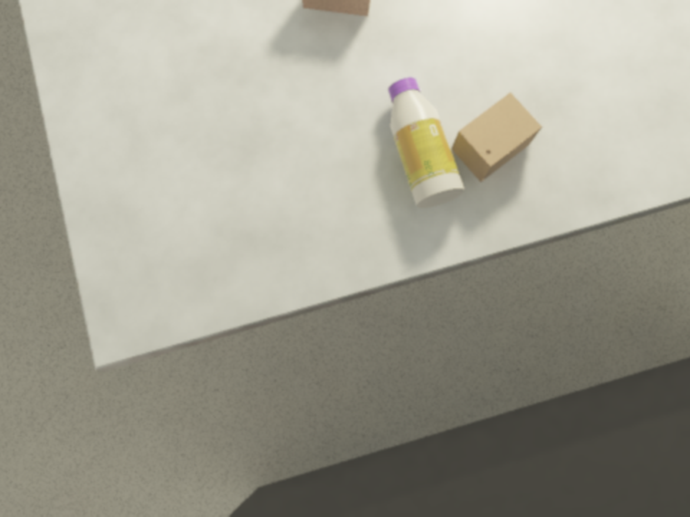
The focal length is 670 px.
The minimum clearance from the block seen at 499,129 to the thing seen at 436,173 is 0.8 centimeters.
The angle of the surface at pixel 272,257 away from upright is 90°.
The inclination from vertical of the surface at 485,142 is 89°.
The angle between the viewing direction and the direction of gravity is 13°.
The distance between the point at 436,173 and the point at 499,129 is 7.5 centimeters.
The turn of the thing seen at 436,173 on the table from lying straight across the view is 74°.
